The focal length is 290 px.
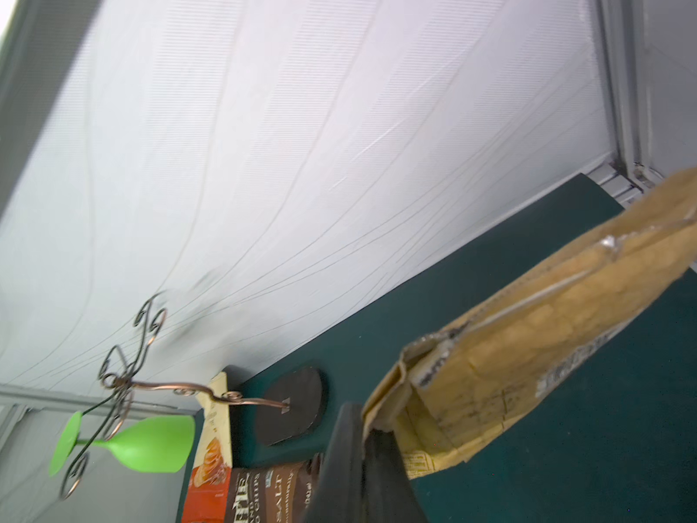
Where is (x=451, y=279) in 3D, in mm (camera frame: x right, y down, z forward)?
(185, 30, 522)

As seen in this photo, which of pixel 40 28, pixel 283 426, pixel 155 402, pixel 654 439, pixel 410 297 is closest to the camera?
pixel 40 28

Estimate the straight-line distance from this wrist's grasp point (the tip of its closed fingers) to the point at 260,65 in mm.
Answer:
318

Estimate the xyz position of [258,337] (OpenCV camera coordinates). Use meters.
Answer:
(-0.201, 0.159, 0.674)

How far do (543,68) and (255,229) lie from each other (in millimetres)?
419

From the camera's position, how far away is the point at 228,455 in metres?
0.681

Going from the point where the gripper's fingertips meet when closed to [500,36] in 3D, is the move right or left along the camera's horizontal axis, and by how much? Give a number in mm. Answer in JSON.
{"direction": "right", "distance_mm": 159}

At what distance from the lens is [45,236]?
1.329 ft

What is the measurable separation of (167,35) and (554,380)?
0.370 m

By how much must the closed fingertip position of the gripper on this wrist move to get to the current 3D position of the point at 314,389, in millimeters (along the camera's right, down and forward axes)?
(-71, 194, 508)

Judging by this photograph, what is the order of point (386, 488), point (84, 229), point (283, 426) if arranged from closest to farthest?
point (386, 488) → point (84, 229) → point (283, 426)

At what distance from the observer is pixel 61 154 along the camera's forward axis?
1.086 ft

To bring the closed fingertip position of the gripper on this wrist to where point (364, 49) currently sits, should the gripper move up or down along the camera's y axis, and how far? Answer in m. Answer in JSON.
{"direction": "up", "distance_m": 0.251}

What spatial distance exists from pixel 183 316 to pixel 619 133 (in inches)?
30.15

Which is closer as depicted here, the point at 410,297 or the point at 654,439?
the point at 654,439

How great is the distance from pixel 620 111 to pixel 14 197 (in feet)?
2.471

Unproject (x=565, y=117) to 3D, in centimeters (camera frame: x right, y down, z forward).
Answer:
(29.2, -18.1, 38.0)

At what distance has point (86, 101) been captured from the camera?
0.298m

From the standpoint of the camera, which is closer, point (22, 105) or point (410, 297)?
point (22, 105)

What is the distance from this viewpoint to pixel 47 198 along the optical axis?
36.5 cm

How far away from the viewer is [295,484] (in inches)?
20.40

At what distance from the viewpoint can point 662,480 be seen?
278mm

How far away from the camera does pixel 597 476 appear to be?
30.7 cm

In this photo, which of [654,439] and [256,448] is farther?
[256,448]

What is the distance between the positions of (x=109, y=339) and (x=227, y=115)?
0.530 m

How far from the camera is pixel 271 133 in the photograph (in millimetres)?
344

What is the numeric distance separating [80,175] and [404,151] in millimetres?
392
